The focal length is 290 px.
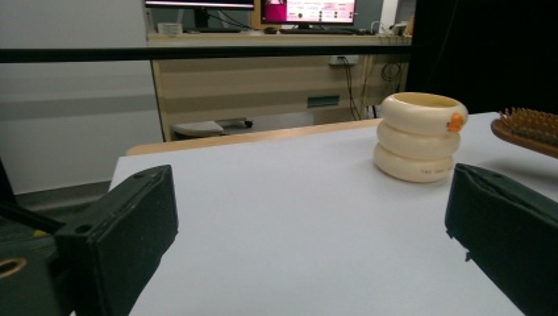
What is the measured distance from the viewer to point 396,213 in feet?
1.00

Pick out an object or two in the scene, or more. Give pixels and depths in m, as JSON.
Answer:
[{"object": "pot", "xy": [419, 136], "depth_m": 0.338}]

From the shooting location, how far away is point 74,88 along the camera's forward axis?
1.20 m

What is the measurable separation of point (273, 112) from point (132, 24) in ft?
2.58

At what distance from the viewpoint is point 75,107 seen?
4.028ft

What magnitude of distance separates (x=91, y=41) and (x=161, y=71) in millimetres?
286

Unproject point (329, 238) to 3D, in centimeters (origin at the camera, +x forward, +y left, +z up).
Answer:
(26.6, -4.8, -7.6)

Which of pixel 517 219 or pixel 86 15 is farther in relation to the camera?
pixel 86 15

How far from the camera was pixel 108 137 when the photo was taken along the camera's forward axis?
132.6cm

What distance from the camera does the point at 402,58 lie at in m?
1.71

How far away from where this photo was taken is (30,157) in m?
1.25

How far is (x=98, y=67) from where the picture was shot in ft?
3.93

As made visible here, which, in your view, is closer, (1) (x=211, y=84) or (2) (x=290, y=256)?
(2) (x=290, y=256)

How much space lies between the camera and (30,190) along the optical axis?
4.293 feet

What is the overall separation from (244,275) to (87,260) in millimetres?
185

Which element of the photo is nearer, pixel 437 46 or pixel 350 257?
pixel 350 257

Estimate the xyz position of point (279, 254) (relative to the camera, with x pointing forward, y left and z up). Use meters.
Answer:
(0.247, -0.001, -0.084)

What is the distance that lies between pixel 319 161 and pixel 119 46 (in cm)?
118.2
